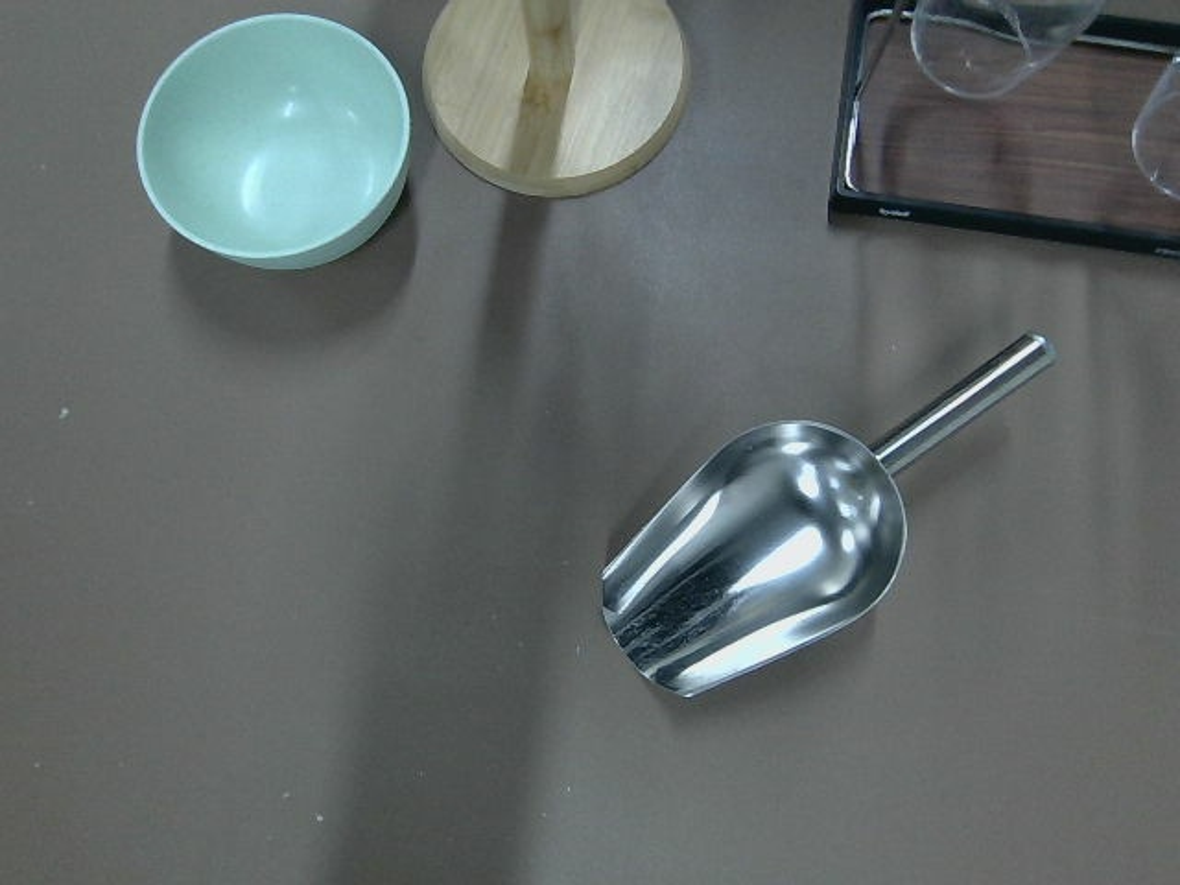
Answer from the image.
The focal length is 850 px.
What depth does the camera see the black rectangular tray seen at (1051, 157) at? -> 46.3cm.
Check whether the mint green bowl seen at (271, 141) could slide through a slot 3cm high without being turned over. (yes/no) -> No.
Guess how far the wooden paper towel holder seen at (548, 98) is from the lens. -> 47.0cm.
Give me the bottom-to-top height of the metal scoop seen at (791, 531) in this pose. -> 5.6cm.
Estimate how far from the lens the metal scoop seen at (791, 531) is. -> 40.1cm.
